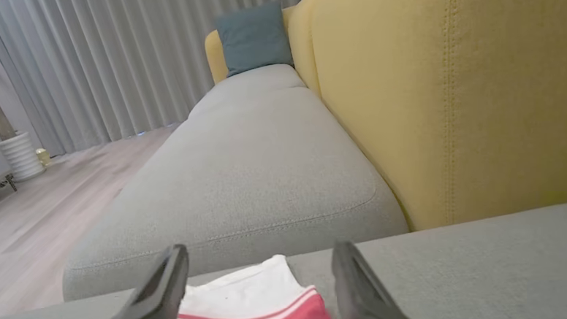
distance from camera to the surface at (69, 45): 3.44m
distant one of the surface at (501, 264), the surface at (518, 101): The surface at (518, 101)
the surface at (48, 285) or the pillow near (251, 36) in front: The surface at (48, 285)
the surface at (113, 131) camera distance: 3.70m
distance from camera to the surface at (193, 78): 3.65m
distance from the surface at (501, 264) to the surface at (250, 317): 0.20m
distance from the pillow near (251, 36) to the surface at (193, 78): 1.22m
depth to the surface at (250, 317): 0.26m
